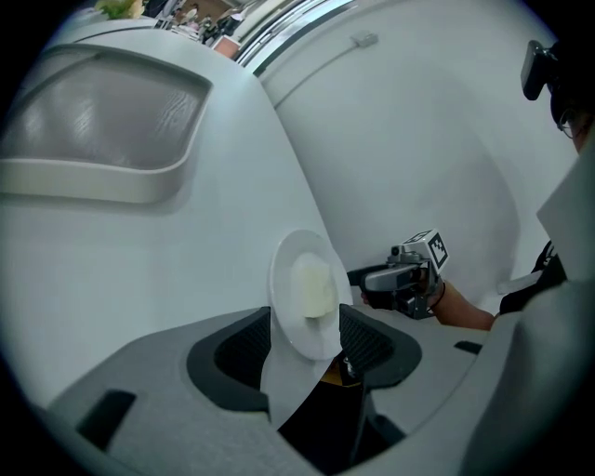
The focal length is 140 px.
the depth at the point at (402, 241), in cm? Answer: It's about 31.7 cm away.
Give me the direct distance from the point at (402, 241) to the point at (279, 132). Report lengths in cm. Answer: I get 43.4 cm.
From the camera's viewpoint, is the point at (280, 111) closer in than the point at (283, 158)? Answer: No
From where the camera sits, does the point at (351, 311) lie nearer than the point at (279, 132)? Answer: Yes
the depth at the point at (347, 249), in cm? Answer: The camera is 40.2 cm from the point at (347, 249).
